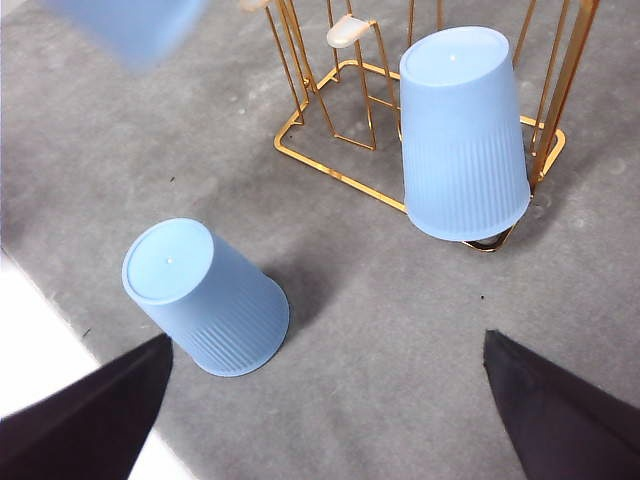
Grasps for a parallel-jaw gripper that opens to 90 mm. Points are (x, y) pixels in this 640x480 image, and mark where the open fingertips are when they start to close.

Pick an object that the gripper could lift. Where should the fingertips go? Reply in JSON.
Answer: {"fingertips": [[383, 103], [537, 112]]}

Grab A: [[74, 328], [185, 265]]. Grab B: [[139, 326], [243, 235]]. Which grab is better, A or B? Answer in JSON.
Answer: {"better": "B", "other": "finger_hits_object"}

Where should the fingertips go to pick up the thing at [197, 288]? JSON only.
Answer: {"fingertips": [[151, 343], [248, 238]]}

